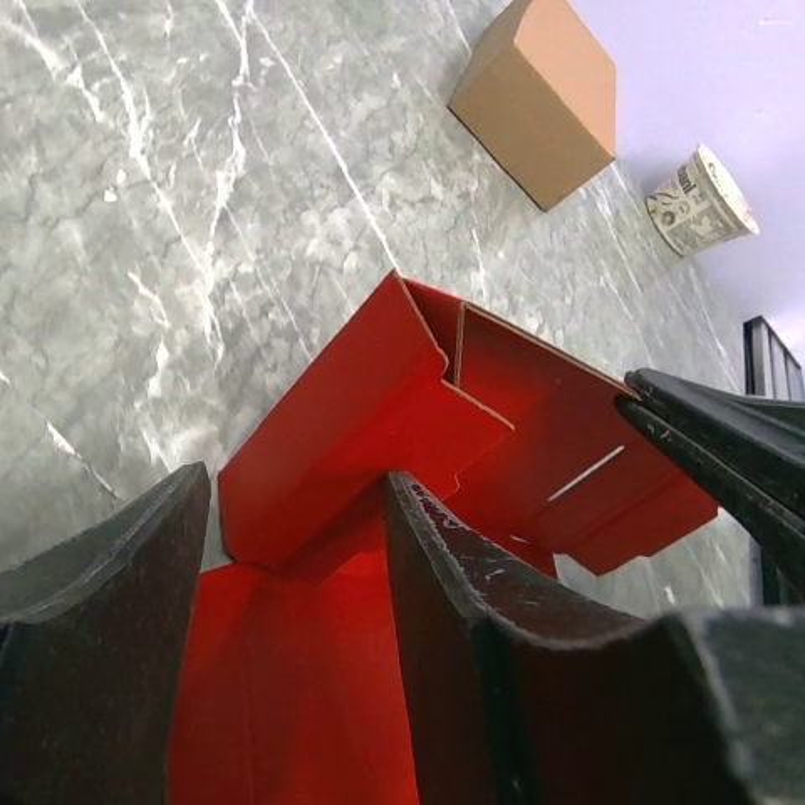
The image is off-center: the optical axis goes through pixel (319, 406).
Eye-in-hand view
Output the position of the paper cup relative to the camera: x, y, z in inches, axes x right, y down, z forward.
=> (12.6, -6.5, 21.5)
